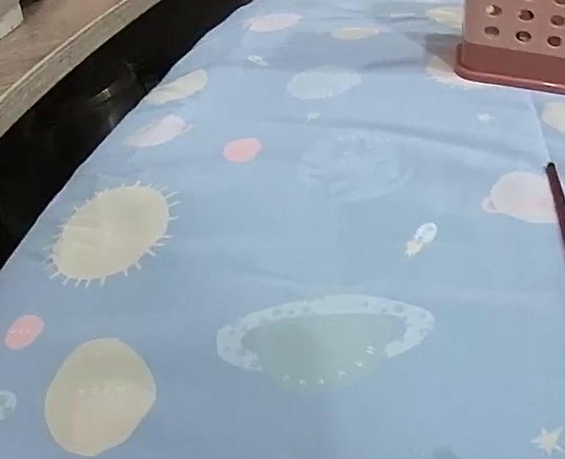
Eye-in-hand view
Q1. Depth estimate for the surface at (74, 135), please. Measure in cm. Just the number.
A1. 53.3

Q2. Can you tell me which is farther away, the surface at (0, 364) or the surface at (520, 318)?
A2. surface at (0, 364)

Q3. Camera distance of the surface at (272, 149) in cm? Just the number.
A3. 27.3

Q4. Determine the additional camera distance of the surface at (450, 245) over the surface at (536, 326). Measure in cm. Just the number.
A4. 3.5

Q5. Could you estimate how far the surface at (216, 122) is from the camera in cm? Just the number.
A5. 30.5

